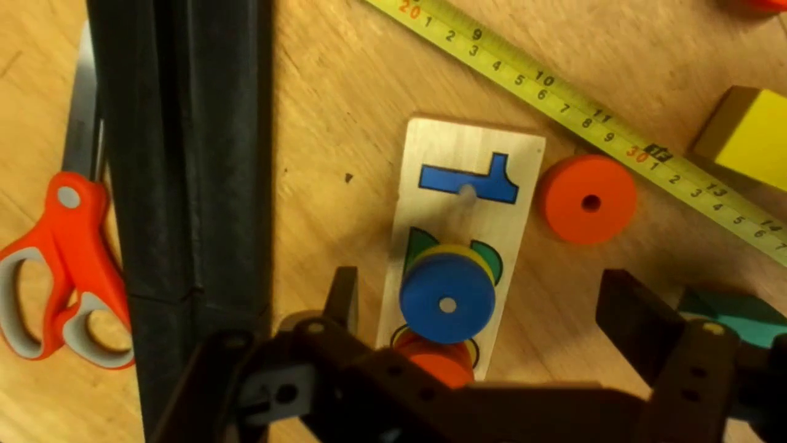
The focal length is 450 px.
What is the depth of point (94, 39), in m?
0.166
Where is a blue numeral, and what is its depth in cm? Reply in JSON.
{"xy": [446, 179], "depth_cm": 17.9}
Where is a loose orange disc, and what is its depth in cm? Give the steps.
Pixel: (567, 203)
Edges: (579, 155), (595, 243)
Span in the image = √((595 − 579)² + (243 − 155)²) = 89 px
True span ≈ 3.7 cm
Distance from the camera = focal length × true span / span in the image = 450 × 3.7 / 89 = 18.7 cm
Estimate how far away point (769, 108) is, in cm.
15.4
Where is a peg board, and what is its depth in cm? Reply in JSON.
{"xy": [470, 138], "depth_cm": 17.3}
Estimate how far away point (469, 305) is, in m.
0.174
